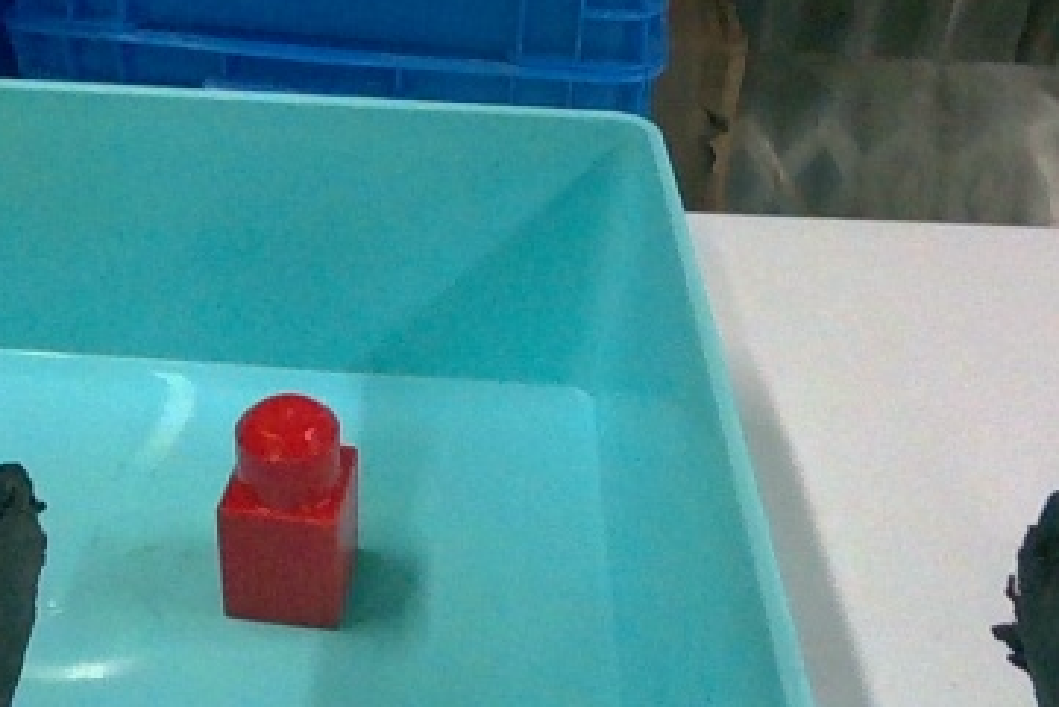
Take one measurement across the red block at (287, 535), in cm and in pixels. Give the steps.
True span ~ 6.1 cm
Opposite edges: (287, 394), (287, 623)
Span in pixels = 623 - 394 = 229 px
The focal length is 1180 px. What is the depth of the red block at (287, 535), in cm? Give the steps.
Distance from the camera = focal length * true span / span in pixels = 1180 * 6.1 / 229 = 31.4 cm
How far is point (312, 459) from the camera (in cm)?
28.6
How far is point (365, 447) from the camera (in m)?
0.37
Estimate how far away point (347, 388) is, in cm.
39.7
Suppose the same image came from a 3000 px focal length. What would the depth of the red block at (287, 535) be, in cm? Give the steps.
Distance from the camera = focal length * true span / span in pixels = 3000 * 6.1 / 229 = 79.9 cm
